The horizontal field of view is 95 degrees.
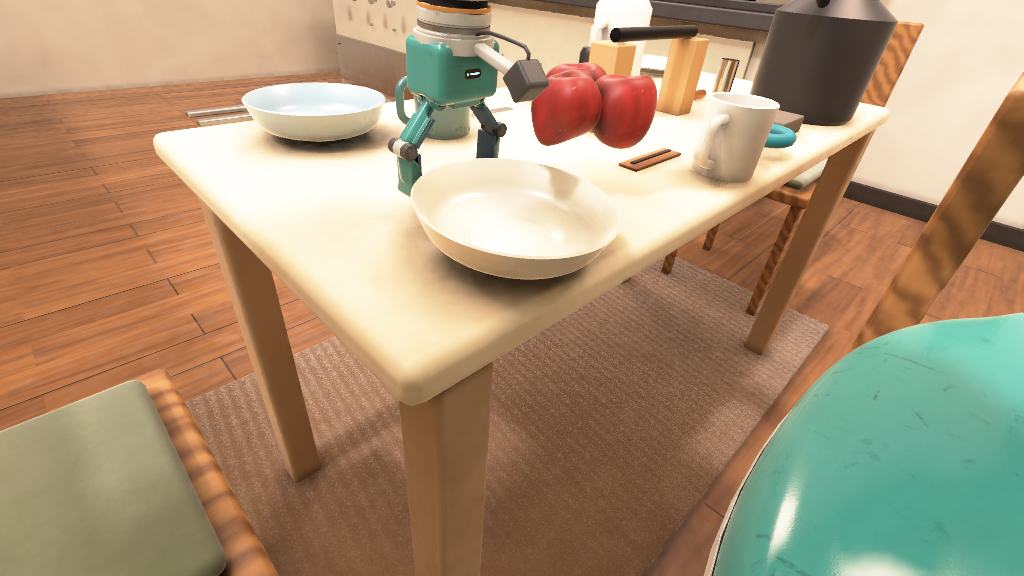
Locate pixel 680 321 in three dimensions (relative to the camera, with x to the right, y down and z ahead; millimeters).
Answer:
(571, 114, 1606)

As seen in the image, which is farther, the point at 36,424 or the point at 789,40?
the point at 789,40

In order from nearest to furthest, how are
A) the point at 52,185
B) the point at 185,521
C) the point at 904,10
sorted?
the point at 185,521, the point at 52,185, the point at 904,10

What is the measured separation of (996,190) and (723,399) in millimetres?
1002

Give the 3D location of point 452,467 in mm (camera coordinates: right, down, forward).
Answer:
(-50, 152, 401)

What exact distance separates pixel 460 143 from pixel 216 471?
0.513 meters

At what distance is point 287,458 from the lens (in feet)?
3.212

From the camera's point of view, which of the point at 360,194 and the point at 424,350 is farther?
the point at 360,194

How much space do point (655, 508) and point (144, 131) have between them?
343.8 centimetres

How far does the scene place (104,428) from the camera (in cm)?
54.8

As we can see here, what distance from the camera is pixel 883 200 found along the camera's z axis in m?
2.624

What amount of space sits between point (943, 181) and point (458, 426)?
123.87 inches

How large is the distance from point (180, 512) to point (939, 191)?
3333mm

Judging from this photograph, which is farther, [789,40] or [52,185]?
[52,185]

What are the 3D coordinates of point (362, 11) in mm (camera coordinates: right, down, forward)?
(-1119, -2070, 3545)

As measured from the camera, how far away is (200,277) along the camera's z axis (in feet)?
5.444

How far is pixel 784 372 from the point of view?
4.685ft

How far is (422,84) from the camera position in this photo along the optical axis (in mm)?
410

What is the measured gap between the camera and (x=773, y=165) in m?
0.692

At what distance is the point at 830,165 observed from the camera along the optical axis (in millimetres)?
1172

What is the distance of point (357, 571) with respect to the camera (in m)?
0.885

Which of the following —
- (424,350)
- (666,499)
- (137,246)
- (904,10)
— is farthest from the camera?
(904,10)

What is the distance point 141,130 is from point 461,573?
3.459m
